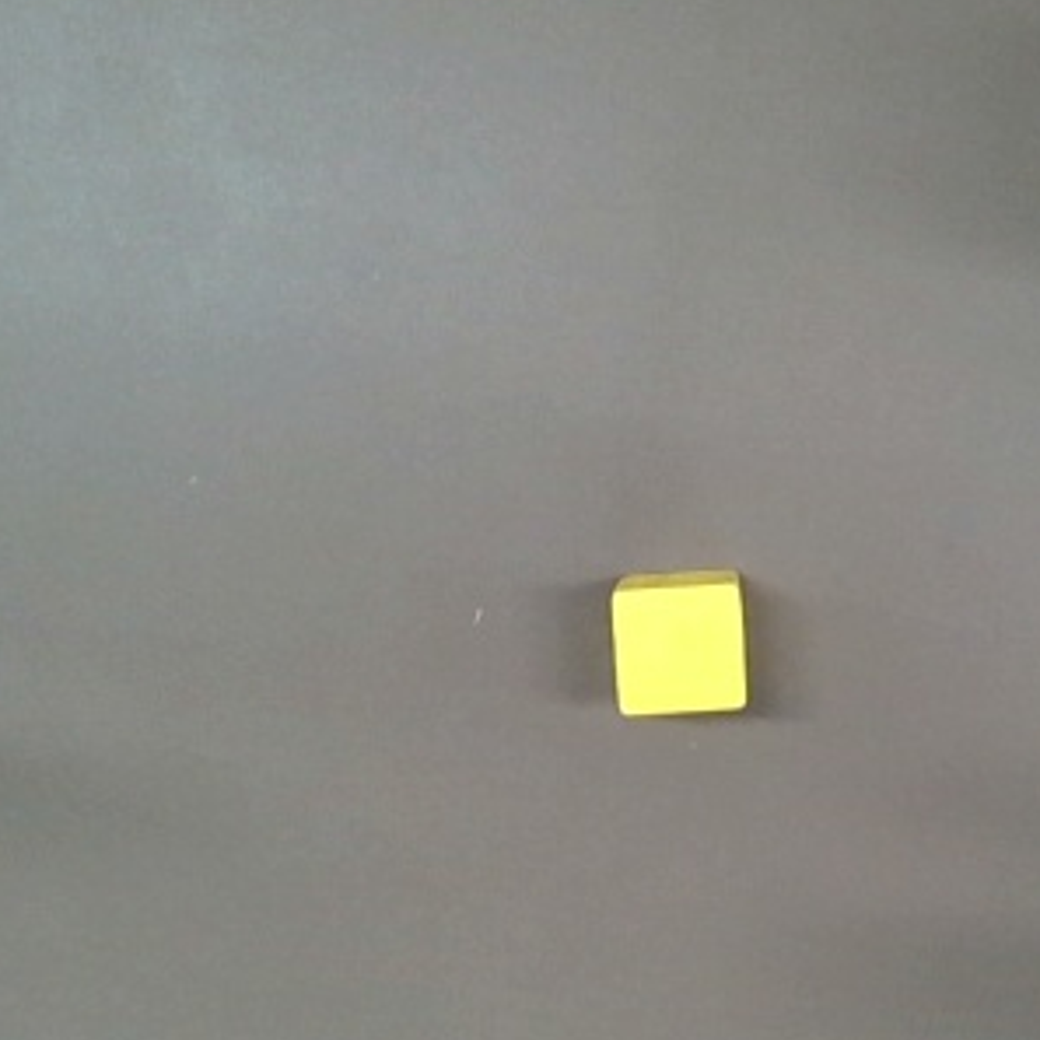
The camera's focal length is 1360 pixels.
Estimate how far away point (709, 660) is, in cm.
51.9
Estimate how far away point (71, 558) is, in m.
0.572
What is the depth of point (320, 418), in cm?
56.1
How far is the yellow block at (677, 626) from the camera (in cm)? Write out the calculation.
True span ≈ 5.2 cm
Opposite edges: (675, 576), (683, 712)
Span in pixels = √((683 − 675)² + (712 − 576)²) = 136 px
Depth = focal length × true span / span in pixels = 1360 × 5.2 / 136 = 52.0 cm
